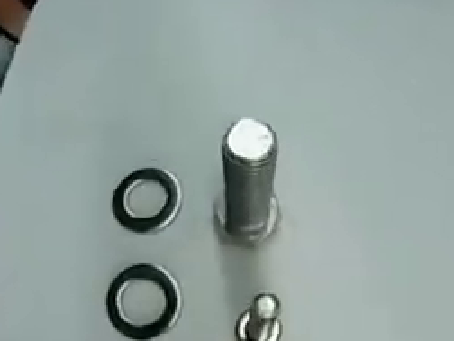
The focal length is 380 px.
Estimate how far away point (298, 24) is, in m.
0.25
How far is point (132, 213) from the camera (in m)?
0.18
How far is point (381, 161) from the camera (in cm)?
20.1
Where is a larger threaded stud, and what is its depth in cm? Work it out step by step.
Position in the image: (251, 174)
Opposite edges: (225, 179), (273, 180)
Size in pixels = √((273 - 225)² + (180 - 179)²) = 48 px
Real size ≈ 1.7 cm
Distance from the camera = focal length × real size / size in pixels = 380 × 1.7 / 48 = 13.5 cm
